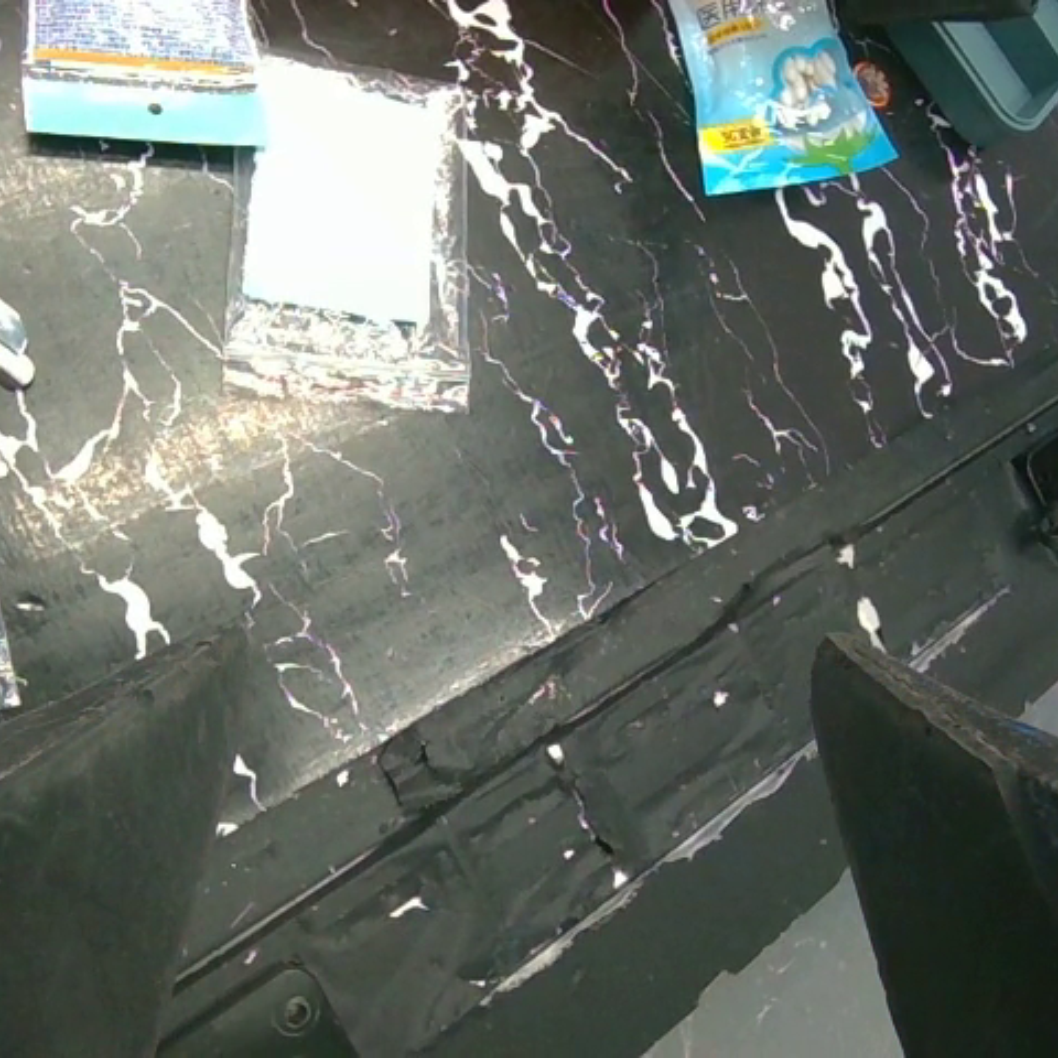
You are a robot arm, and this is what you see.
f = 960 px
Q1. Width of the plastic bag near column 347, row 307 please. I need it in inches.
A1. 3.4 inches

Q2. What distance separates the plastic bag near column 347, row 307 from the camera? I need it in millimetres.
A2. 348 millimetres

